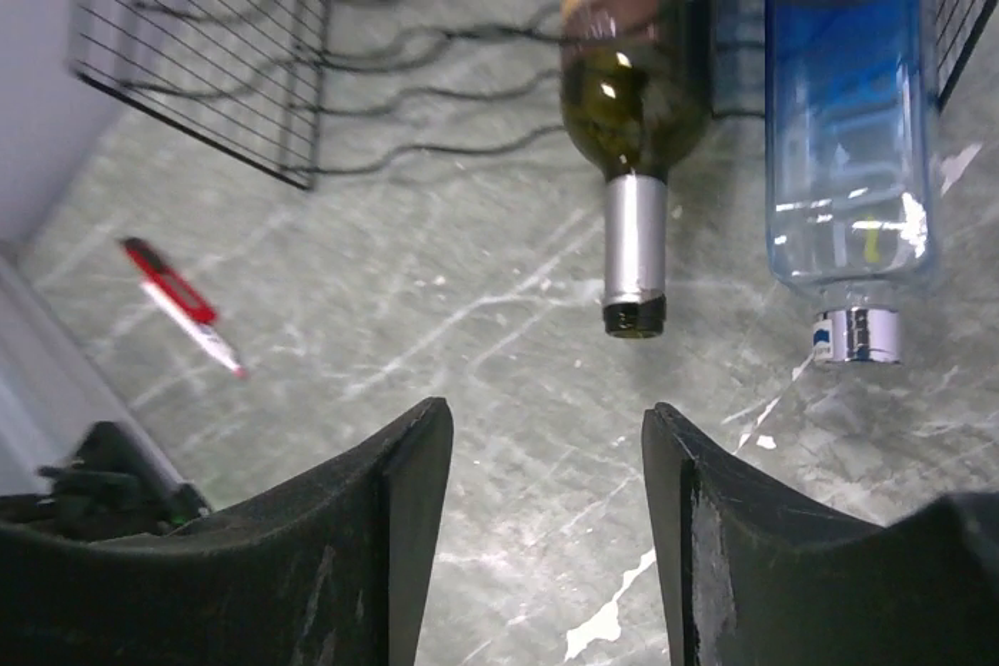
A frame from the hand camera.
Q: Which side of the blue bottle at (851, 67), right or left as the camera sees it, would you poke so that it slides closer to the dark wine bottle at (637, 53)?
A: right
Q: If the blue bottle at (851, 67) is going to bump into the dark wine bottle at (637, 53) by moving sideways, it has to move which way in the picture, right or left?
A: left
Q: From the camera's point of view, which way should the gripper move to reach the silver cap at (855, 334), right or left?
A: right
